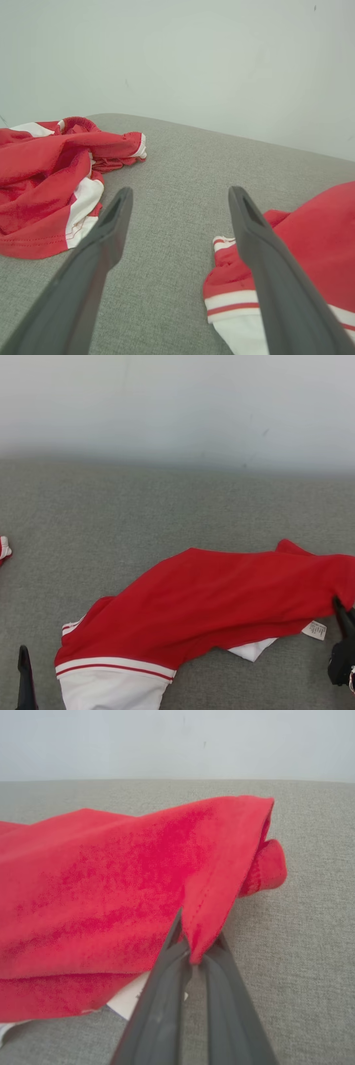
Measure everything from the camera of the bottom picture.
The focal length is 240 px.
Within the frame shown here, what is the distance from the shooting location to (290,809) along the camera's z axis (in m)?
0.233

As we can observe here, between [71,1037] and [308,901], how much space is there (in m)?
0.162

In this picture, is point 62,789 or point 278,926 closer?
point 278,926

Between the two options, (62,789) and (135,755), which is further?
(135,755)

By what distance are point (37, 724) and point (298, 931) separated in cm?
59.6

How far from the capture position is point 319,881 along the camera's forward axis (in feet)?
0.527

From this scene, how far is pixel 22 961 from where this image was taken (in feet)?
0.443

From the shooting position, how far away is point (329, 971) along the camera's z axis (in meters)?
0.120

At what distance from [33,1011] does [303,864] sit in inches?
7.80

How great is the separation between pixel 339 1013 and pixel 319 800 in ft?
0.698

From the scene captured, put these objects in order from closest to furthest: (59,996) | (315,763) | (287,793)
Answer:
1. (59,996)
2. (287,793)
3. (315,763)

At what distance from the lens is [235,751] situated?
42.0 centimetres

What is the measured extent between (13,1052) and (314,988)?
166mm

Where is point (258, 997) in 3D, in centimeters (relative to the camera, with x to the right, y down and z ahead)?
(4.3, 5.8, 12.0)

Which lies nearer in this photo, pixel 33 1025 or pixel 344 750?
pixel 33 1025

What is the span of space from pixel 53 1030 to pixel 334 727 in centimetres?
49.7

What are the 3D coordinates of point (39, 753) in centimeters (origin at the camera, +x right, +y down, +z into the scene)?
(-28.1, -27.4, 53.9)

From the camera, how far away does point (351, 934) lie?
0.428ft

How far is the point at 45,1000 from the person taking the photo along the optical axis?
0.444ft

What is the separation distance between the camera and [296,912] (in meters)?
0.147

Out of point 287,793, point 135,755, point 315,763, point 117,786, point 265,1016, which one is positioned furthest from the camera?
point 135,755

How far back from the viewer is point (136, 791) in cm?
32.0

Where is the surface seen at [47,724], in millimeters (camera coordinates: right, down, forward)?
(-243, -307, 492)
